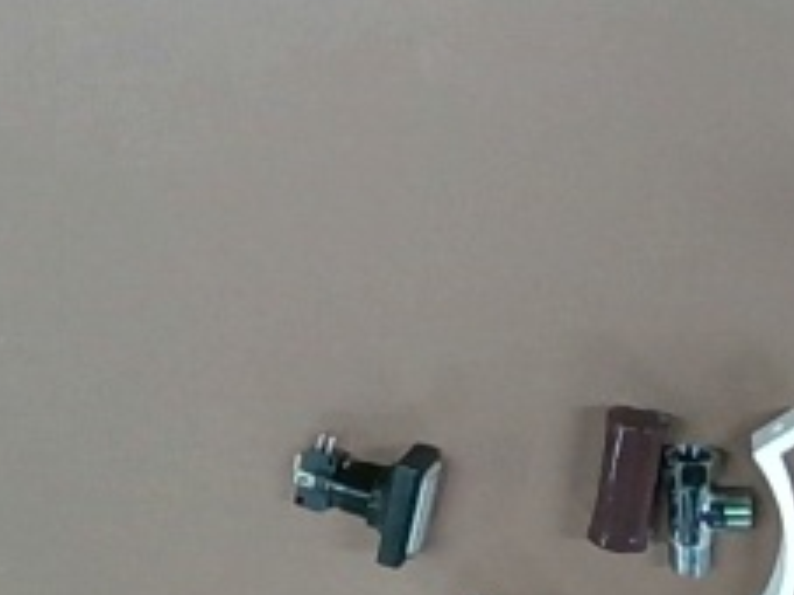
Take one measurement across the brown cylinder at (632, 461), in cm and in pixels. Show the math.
Physical size ≈ 6.5 cm
Opposite edges: (618, 552), (641, 410)
Size in the image = sqrt((641 - 618)^2 + (552 - 410)^2) = 144 px
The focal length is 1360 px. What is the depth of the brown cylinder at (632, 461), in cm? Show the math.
Depth = focal length * physical size / size in the image = 1360 * 6.5 / 144 = 61.4 cm
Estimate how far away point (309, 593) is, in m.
0.651
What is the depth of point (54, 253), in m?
0.626
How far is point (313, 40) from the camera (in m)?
0.600
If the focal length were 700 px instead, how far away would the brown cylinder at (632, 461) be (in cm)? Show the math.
Depth = focal length * physical size / size in the image = 700 * 6.5 / 144 = 31.6 cm
